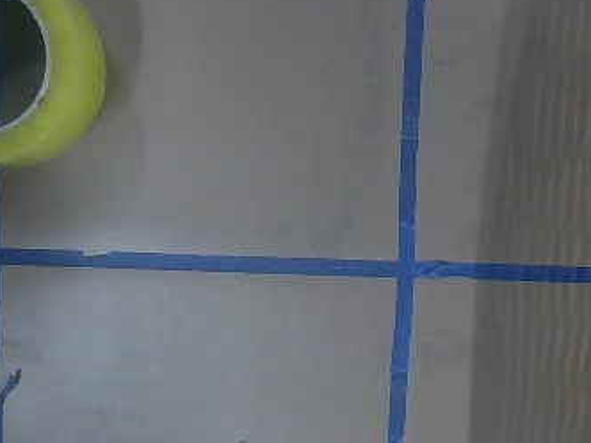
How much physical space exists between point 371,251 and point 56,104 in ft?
0.620

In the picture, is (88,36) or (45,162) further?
(45,162)

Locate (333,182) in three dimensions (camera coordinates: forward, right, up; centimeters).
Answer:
(48.1, 2.2, 2.2)

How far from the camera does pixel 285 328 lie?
0.486m

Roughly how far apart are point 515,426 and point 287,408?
0.137m

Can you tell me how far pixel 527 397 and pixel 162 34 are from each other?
0.981 feet

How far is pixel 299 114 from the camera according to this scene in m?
0.481

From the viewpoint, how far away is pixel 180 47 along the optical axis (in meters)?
0.484

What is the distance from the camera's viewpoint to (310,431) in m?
0.488

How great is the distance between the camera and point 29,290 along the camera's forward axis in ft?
1.623

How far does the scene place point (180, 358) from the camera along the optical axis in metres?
0.491

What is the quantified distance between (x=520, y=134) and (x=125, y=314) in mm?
253

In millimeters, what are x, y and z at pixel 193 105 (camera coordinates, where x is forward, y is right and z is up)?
(485, -58, 65)

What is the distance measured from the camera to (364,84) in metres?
0.478

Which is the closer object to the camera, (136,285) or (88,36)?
(88,36)

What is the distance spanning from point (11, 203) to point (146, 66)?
0.112 metres

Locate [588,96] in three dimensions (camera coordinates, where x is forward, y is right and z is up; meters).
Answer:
(0.472, 0.167, 0.071)

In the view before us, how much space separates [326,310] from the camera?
0.485m

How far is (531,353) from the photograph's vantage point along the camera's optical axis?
0.479 m

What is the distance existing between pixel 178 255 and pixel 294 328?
80 millimetres
